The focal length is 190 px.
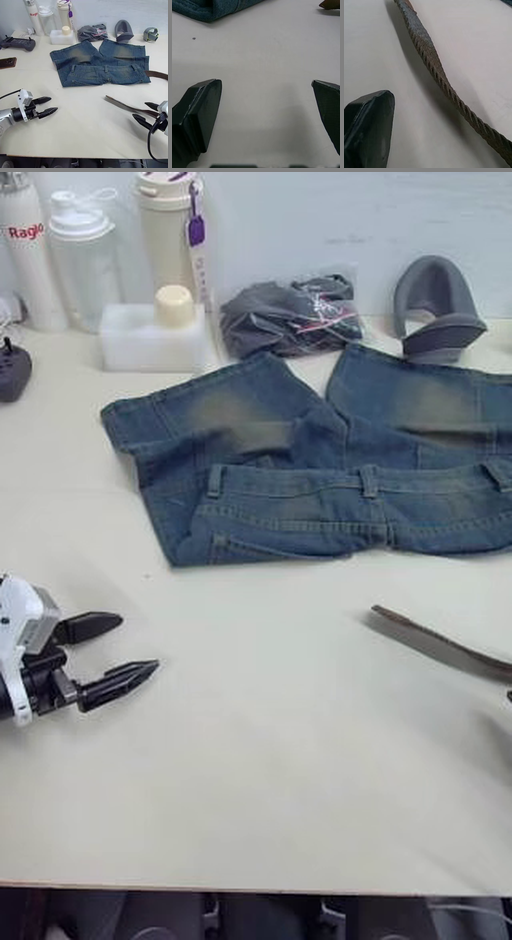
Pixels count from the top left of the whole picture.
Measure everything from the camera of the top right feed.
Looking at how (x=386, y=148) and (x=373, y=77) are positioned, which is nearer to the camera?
(x=386, y=148)

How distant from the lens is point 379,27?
0.575ft

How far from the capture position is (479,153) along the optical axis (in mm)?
113

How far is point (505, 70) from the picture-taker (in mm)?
157

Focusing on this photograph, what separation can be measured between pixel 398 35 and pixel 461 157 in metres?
0.11

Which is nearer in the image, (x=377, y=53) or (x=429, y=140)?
(x=429, y=140)

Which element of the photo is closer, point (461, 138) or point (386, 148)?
point (386, 148)

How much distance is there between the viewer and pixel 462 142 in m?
0.12

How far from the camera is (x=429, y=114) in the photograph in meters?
0.13

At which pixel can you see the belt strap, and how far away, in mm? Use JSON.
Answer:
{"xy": [434, 68], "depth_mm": 127}

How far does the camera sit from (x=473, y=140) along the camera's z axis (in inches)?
4.63

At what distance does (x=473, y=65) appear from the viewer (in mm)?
159

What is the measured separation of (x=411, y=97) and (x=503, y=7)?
0.18 meters

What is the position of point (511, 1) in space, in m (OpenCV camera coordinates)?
(0.110, -0.109, 0.239)

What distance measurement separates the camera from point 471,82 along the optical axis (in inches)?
5.86

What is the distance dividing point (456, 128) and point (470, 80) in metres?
0.04

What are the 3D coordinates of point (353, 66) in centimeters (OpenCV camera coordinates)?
(-5.7, -1.3, 15.1)

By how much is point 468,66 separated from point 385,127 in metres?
0.10
